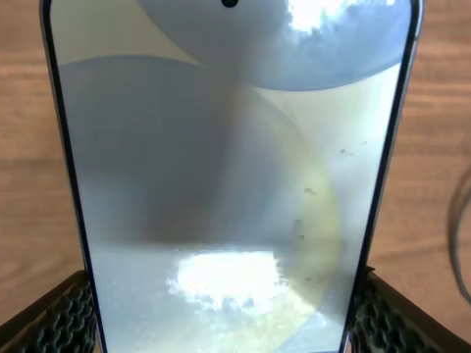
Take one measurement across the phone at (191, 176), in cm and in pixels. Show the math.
Physical span ≈ 8.0 cm
Opposite edges: (69, 176), (384, 176)
Span in pixels = 384 − 69 = 315 px
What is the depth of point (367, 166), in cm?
7.9
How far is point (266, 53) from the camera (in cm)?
6.9
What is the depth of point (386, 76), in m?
0.071
